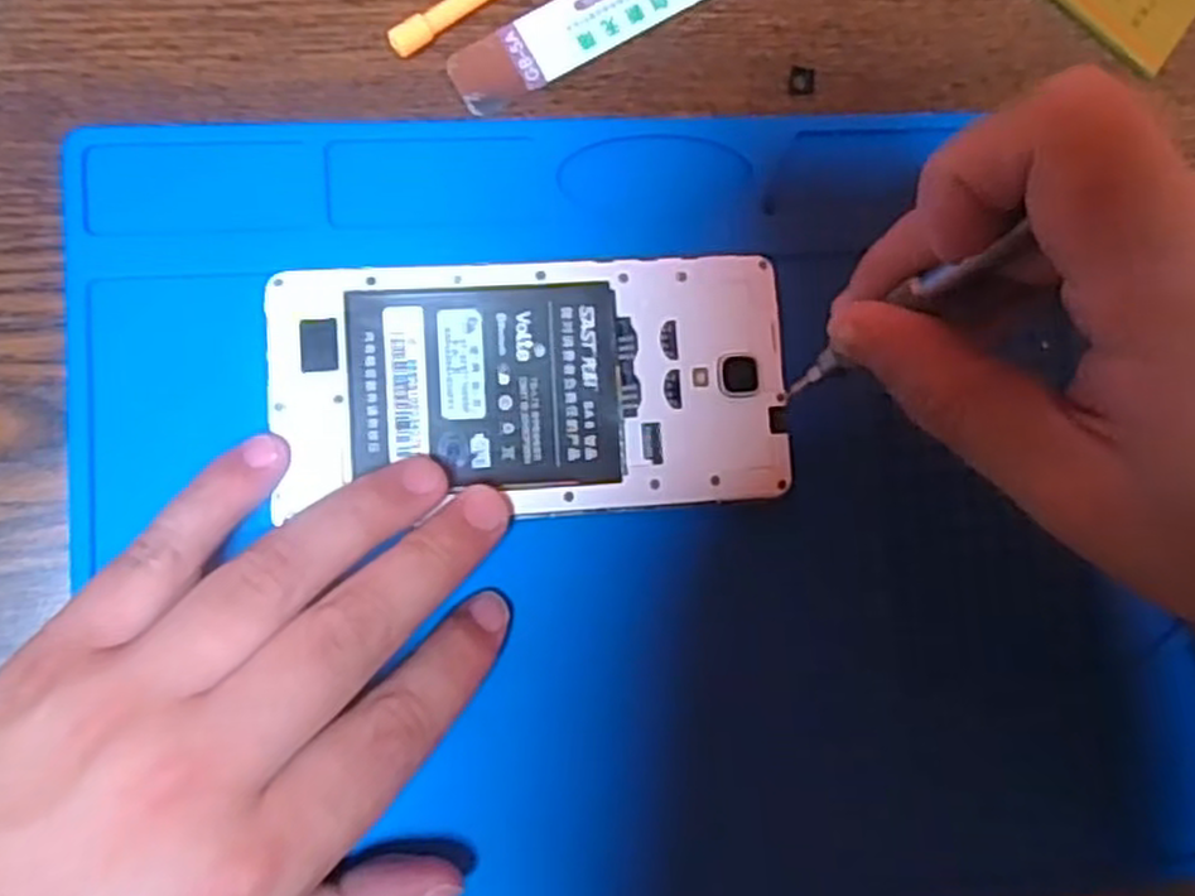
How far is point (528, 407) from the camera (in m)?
0.254
